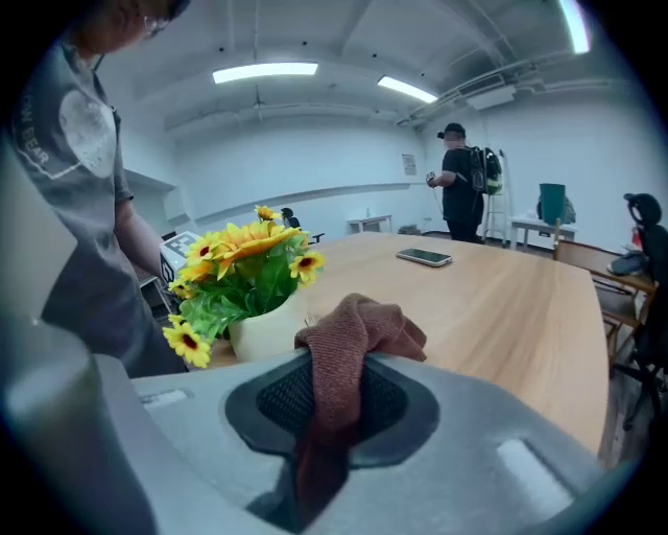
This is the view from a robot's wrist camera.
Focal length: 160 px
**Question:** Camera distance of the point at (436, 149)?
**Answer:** Roughly 3.07 metres.

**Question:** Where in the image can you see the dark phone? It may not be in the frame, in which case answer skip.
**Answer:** (424, 257)

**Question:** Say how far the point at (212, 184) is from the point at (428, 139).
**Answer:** The distance is about 5.22 metres.

